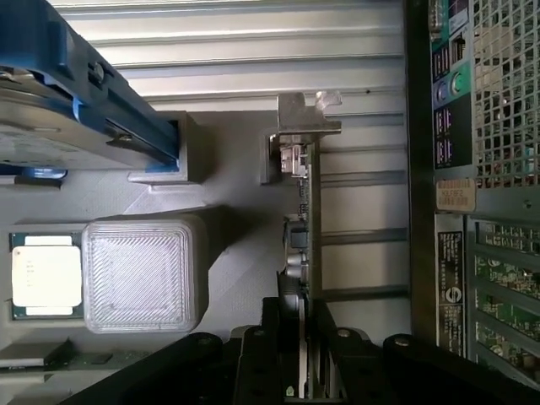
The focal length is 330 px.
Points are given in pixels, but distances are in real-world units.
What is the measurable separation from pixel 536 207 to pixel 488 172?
1.26 inches

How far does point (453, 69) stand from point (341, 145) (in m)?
0.077

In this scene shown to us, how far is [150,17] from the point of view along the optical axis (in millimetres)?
224

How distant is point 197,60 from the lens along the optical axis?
224 millimetres

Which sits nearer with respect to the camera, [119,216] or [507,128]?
[119,216]

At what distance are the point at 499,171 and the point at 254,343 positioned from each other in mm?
136

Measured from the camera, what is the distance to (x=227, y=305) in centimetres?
21.8

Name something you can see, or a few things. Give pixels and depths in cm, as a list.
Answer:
- square grey block [139,273]: 7.8 cm
- case [472,212]: 17.4 cm
- grey tray [227,212]: 21.8 cm

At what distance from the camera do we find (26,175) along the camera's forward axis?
0.196 metres

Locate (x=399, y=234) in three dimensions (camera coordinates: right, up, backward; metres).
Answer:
(0.089, -0.019, -0.226)

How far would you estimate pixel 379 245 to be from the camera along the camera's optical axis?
226 millimetres

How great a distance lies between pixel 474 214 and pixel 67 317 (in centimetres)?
24.6

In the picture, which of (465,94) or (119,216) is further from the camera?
(465,94)

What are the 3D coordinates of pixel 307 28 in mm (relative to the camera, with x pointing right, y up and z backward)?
(26, 121, -224)

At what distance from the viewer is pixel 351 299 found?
0.227 meters

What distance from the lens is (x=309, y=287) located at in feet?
0.453

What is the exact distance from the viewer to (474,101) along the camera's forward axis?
169mm

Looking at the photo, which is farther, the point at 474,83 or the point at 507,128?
the point at 474,83
